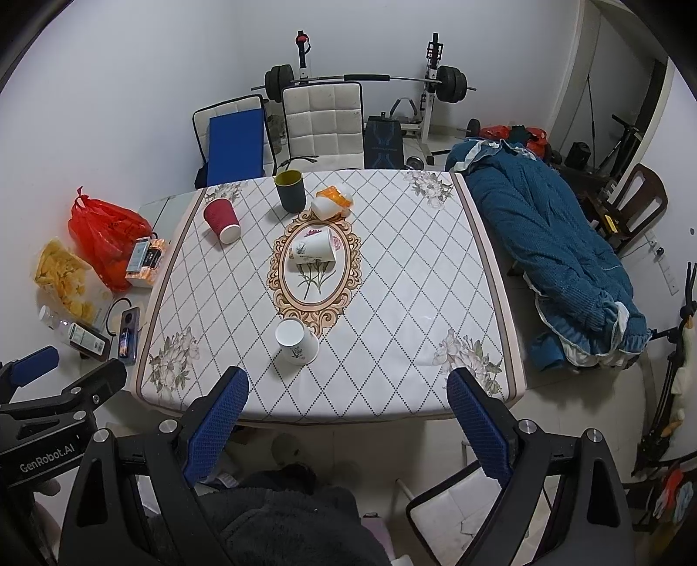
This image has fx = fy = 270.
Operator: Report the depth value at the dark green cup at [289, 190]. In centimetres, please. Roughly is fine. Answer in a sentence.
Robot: The dark green cup at [289, 190] has a depth from the camera of 63 centimetres.
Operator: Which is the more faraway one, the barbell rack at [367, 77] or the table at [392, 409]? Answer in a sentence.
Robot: Looking at the barbell rack at [367, 77] and the table at [392, 409], the one further back is the barbell rack.
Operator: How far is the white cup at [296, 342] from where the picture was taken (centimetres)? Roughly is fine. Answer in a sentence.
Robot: The z-distance from the camera to the white cup at [296, 342] is 44 centimetres.
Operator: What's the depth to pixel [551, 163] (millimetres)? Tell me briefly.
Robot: Pixel [551, 163] is at a depth of 2079 millimetres.
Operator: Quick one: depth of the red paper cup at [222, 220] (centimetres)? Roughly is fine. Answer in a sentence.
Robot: The depth of the red paper cup at [222, 220] is 63 centimetres.
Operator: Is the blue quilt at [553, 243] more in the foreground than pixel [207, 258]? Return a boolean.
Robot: False
